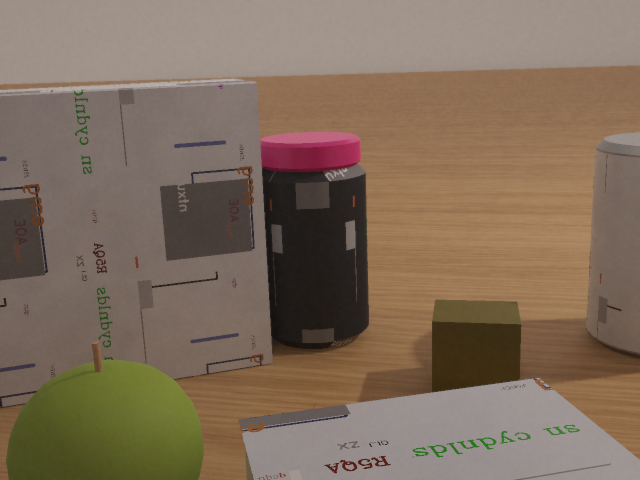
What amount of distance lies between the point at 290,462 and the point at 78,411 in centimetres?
6.9

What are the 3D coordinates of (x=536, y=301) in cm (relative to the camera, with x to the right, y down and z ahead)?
(13.9, 3.9, 48.7)

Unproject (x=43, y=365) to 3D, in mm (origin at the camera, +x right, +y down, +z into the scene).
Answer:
(-133, 61, 368)

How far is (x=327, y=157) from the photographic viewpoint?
396 mm

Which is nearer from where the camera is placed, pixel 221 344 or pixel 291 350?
pixel 221 344

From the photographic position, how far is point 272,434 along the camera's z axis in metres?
0.266

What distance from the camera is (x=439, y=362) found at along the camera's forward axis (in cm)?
36.0

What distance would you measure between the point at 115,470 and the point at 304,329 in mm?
192

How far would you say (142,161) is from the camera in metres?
0.361

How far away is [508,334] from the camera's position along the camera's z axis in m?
0.351

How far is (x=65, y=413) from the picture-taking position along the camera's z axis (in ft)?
0.782

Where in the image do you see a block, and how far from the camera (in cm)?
[475, 343], 35.5 cm

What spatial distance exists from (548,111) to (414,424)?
63.49 inches

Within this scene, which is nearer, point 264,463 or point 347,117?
point 264,463

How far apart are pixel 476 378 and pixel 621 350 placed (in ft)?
0.302

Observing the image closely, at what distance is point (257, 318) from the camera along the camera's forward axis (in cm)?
39.7

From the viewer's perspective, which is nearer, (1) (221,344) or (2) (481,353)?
(2) (481,353)

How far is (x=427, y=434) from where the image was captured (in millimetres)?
262
